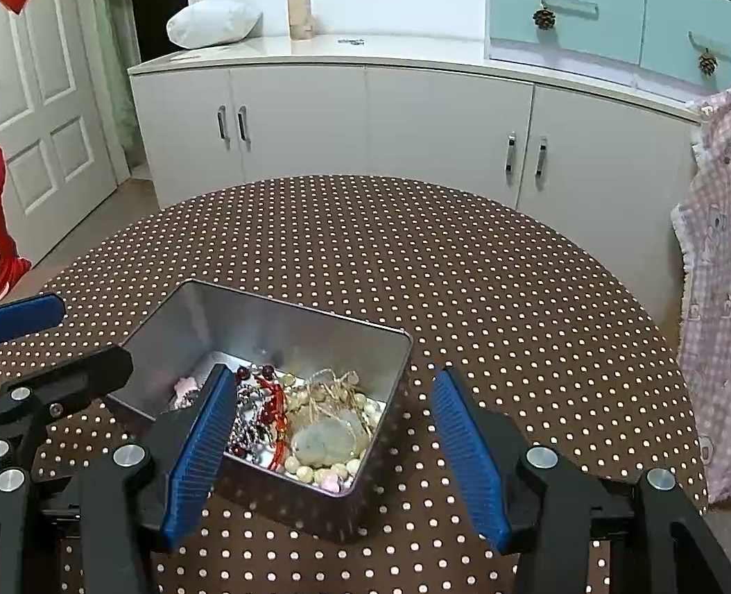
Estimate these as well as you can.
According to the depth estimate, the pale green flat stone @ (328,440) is nine inches from the camera.
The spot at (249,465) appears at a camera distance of six inches.
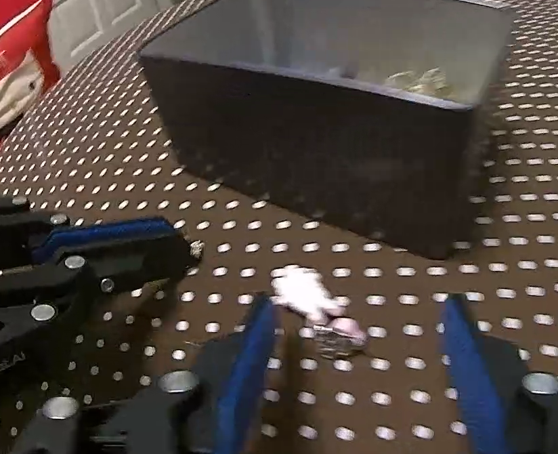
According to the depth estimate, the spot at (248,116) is six inches from the camera.
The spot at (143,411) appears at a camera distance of three inches.
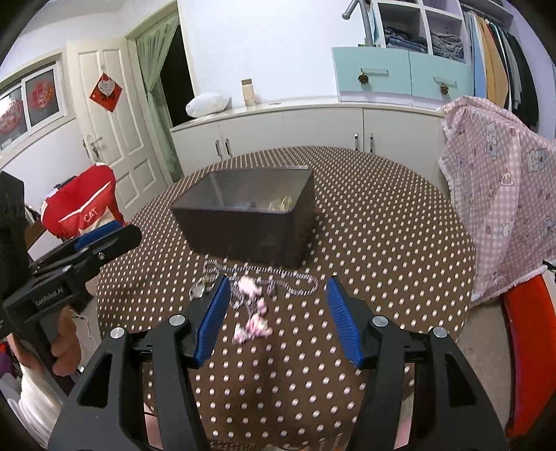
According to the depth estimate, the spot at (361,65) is twenty-eight inches from the camera.
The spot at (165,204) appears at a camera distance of fifteen inches.
